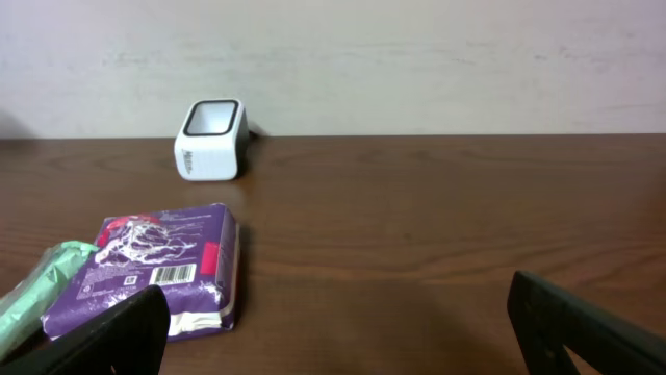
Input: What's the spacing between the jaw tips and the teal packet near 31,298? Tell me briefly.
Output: Around 31.0 cm to the teal packet near 31,298.
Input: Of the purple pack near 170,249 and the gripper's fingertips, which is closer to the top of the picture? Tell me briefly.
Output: The purple pack near 170,249 is nearer the top of the picture than the gripper's fingertips.
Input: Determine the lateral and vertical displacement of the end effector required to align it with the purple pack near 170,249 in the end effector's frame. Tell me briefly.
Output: Go 13.4 cm to the left and 9.3 cm down.
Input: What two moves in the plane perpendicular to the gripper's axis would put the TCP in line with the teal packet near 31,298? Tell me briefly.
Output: It's 24.7 cm to the left and 12.7 cm down.
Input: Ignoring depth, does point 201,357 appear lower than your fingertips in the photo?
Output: Yes.
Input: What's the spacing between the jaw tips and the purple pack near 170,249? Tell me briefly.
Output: Around 22.9 cm to the purple pack near 170,249.
